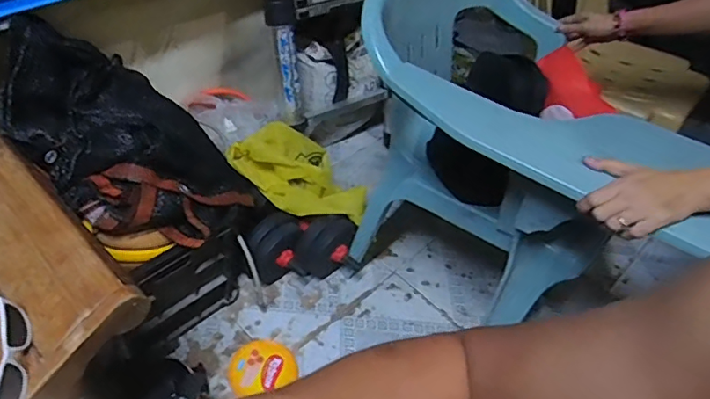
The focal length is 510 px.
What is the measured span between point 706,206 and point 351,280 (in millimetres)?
823

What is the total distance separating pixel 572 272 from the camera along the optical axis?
0.960m

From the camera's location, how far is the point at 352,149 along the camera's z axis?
5.514ft

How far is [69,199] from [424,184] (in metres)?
0.663

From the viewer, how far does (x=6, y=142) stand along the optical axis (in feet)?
2.581

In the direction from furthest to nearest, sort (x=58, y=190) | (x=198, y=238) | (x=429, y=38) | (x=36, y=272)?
1. (x=429, y=38)
2. (x=198, y=238)
3. (x=58, y=190)
4. (x=36, y=272)

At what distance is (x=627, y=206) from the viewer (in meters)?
0.667

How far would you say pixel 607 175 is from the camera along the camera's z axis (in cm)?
71.4

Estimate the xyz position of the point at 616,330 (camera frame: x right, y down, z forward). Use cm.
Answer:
(12.6, 6.3, 26.9)

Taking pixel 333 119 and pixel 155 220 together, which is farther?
pixel 333 119

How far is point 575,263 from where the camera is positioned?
946mm

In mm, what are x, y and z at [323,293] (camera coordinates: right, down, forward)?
(-82, 233, 1289)

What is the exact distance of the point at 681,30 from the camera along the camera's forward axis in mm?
1089

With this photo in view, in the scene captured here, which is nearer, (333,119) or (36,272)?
(36,272)

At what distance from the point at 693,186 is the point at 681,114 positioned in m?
0.686

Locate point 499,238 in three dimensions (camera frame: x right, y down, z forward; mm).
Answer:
(262, 71, 983)

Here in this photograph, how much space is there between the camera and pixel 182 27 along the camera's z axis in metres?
1.237

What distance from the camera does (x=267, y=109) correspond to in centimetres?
139.8

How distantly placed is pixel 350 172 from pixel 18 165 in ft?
3.329

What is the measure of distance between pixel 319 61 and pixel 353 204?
1.469 feet

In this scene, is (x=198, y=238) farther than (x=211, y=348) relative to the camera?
No

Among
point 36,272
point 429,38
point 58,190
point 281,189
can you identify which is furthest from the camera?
point 281,189

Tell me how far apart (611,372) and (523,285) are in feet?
2.439
